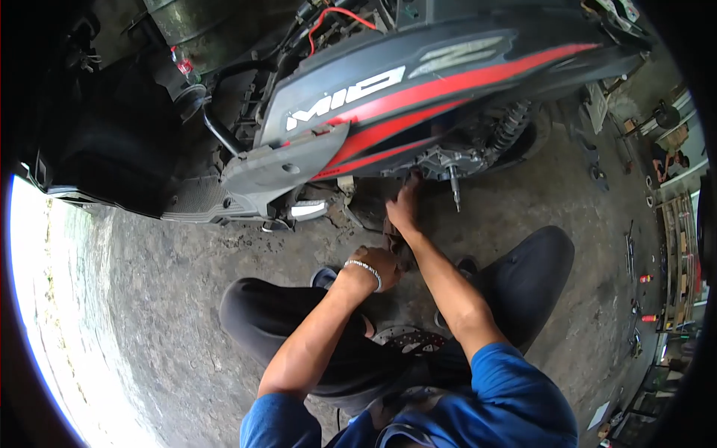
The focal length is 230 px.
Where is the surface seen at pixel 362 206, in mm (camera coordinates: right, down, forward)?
(-7, -71, 778)

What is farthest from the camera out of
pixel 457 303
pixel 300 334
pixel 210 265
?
pixel 210 265

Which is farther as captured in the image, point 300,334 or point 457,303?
point 457,303

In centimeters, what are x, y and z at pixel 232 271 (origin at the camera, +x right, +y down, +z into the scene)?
(-46.8, 15.7, 70.8)

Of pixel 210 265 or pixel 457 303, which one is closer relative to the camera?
pixel 457 303

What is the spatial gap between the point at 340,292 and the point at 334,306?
0.02 meters

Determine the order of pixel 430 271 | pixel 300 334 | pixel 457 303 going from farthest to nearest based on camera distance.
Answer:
1. pixel 430 271
2. pixel 457 303
3. pixel 300 334

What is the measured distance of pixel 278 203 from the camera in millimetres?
455

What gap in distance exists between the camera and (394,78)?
15.5 cm

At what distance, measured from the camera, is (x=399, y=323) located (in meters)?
0.72

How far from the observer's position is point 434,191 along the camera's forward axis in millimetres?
802

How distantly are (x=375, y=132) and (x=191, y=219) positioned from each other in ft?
1.80

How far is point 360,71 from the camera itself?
0.16 metres

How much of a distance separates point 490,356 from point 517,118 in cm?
38.5

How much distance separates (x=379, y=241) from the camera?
0.76 m

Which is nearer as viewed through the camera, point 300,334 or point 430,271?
point 300,334

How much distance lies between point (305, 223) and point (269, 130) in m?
0.56

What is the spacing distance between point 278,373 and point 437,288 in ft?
1.00

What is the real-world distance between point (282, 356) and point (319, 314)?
91 millimetres

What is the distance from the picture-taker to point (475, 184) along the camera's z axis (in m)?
0.79

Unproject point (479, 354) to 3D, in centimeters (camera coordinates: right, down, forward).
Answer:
(15.5, 17.1, 24.7)

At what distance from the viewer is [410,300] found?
28.68 inches

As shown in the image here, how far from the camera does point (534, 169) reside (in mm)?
810
